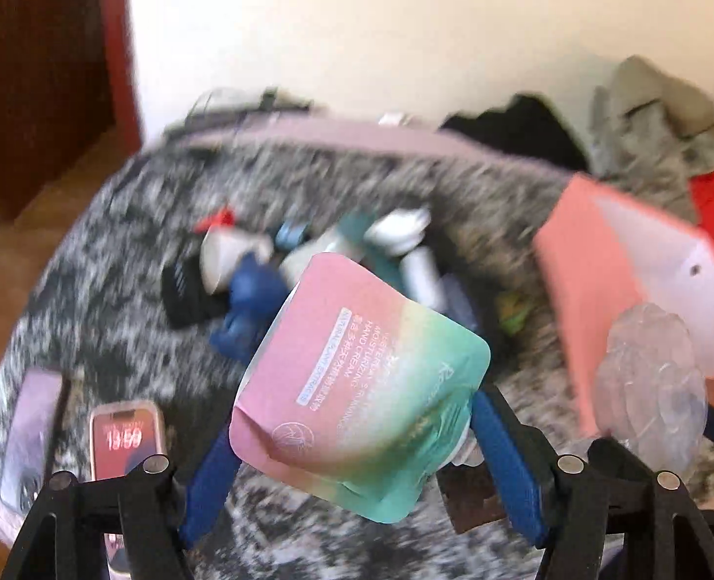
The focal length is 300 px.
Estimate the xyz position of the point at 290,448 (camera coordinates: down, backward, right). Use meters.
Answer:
(0.052, -0.092, -0.022)

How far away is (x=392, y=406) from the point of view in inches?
3.92

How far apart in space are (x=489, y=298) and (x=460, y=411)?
0.219 meters

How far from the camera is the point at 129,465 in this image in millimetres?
198

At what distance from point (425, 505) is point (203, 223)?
1.444ft

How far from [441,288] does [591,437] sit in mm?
253

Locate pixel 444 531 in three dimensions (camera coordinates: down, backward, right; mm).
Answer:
(215, -211, 77)

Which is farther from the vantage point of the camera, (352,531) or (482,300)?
(482,300)

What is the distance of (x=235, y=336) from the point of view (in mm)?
274

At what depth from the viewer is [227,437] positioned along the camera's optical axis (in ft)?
0.282

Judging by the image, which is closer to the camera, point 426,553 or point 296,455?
point 296,455

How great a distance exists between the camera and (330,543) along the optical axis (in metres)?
0.197

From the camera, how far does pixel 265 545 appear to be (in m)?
0.186

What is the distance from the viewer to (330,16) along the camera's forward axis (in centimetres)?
51.5

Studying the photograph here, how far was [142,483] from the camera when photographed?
0.055 metres

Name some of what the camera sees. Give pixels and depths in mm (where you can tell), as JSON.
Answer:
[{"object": "speckled cloth", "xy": [122, 274]}, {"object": "hand cream sachet", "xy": [360, 382], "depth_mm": 97}]

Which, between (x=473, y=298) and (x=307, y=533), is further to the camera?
(x=473, y=298)

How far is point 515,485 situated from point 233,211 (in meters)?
0.442
